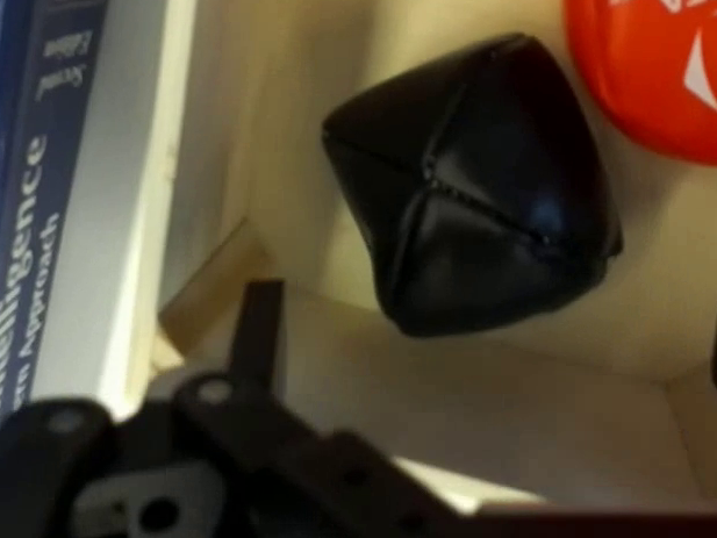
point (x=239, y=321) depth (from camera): 13.9cm
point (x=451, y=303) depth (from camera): 16.7cm
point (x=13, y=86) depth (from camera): 16.8cm
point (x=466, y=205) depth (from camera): 15.8cm
